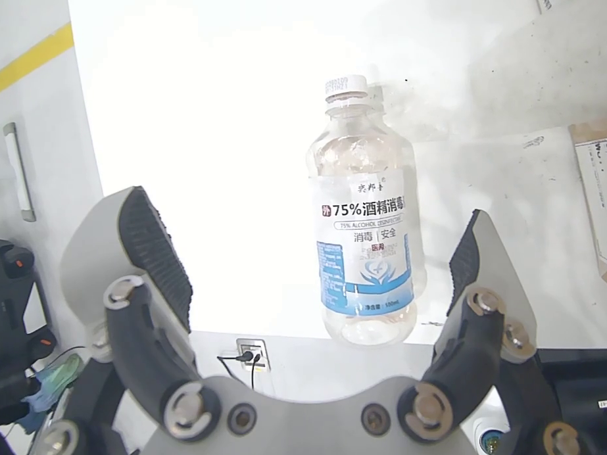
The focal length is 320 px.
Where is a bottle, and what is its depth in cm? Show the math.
Pixel: (360, 164)
Endpoints: (351, 75), (379, 344)
Size in the image = √((379 − 351)² + (344 − 75)²) = 270 px
Physical size ≈ 17.4 cm
Depth = focal length × physical size / size in the image = 320 × 17.4 / 270 = 20.6 cm
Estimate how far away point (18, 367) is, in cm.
129.9
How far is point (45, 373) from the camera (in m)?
1.401
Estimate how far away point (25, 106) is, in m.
1.328
